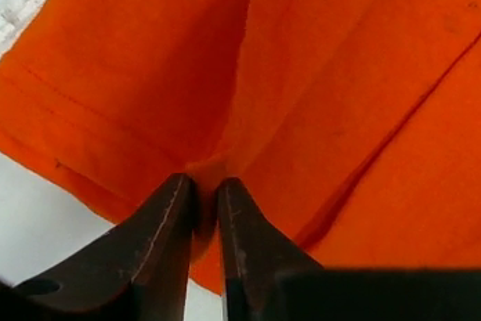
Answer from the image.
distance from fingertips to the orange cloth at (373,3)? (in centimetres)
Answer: Looks like 9.4 cm.
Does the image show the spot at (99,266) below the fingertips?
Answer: Yes.
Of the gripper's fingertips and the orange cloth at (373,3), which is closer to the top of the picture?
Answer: The orange cloth at (373,3) is closer to the top edge than the gripper's fingertips.
